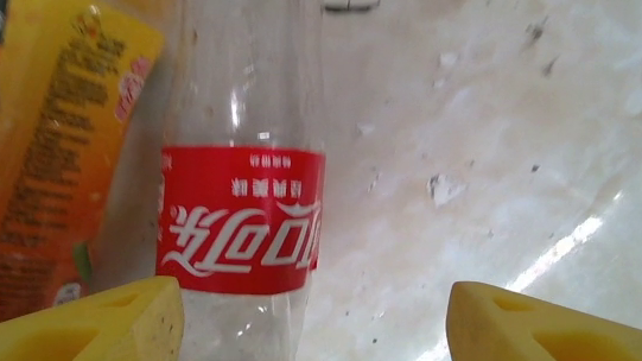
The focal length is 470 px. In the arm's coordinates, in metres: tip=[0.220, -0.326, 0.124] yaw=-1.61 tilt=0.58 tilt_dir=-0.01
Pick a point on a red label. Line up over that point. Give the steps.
Red label: at (241, 217)
Where the gripper would land: (318, 258)
Offset right in the image ≈ -0.024 m
Offset up in the image ≈ 0.014 m
Image right, in the arm's axes = (cos(yaw), sin(yaw)) = (cos(-1.61), sin(-1.61)) = (-0.039, -0.999)
Image up, in the arm's axes = (-sin(yaw), cos(yaw)) = (0.999, -0.039)
Move = offset right · image right + offset up · image up = -0.024 · (-0.039, -0.999) + 0.014 · (0.999, -0.039) = (0.015, 0.023) m
Goal = tip + move = (0.220, -0.326) + (0.015, 0.023) = (0.235, -0.303) m
Length of the move = √(0.015² + 0.023²) = 0.027 m
Lined up before moving (within 0.02 m)? 0.027 ≥ 0.02, so no
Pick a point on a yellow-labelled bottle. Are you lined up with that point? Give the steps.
Yellow-labelled bottle: at (46, 140)
Where the gripper would land: (318, 258)
Offset right in the image ≈ -0.092 m
Offset up in the image ≈ 0.038 m
Image right, in the arm's axes = (cos(yaw), sin(yaw)) = (cos(-1.61), sin(-1.61)) = (-0.039, -0.999)
Image up, in the arm's axes = (-sin(yaw), cos(yaw)) = (0.999, -0.039)
Move = offset right · image right + offset up · image up = -0.092 · (-0.039, -0.999) + 0.038 · (0.999, -0.039) = (0.042, 0.090) m
Goal = tip + move = (0.220, -0.326) + (0.042, 0.090) = (0.262, -0.236) m
Length of the move = √(0.042² + 0.090²) = 0.099 m
Lined up (within 0.02 m)? 0.099 ≥ 0.02, so no
